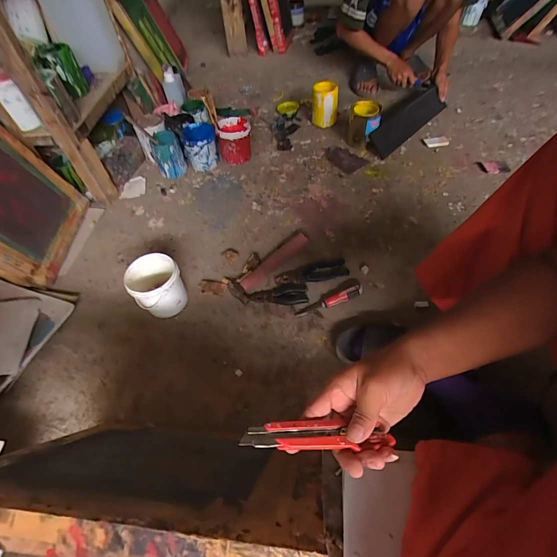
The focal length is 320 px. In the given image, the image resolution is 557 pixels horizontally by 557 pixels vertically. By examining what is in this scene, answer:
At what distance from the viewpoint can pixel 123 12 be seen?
1.106 meters

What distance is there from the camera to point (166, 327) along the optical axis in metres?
0.804

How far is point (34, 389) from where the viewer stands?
28.85 inches

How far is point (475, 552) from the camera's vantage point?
37.6 centimetres

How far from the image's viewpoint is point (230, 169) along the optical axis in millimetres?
1133

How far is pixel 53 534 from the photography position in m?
0.309

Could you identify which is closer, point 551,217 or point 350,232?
point 551,217

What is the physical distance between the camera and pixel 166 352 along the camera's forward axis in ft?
2.528

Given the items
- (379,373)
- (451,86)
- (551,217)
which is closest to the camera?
(379,373)

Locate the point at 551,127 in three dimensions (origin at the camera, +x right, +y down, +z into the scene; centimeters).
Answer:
(92.2, -51.0, 109.0)

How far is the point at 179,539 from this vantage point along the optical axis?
0.975 ft

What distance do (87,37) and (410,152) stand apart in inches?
44.05

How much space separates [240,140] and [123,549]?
1.041 metres

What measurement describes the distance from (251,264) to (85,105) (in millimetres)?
701

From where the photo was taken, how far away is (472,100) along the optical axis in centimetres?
123.0

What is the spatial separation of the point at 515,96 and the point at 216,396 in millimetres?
1470

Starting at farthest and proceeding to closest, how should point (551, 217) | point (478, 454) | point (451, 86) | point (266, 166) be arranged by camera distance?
point (451, 86), point (266, 166), point (478, 454), point (551, 217)

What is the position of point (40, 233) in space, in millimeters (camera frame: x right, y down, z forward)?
(-649, -122, 880)

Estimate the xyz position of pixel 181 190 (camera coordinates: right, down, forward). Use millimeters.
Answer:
(-336, -303, 1115)

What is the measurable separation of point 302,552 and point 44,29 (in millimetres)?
1489

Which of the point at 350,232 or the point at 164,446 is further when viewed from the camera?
the point at 350,232

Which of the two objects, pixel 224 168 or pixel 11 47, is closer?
pixel 11 47

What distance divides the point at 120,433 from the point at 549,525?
0.627 m
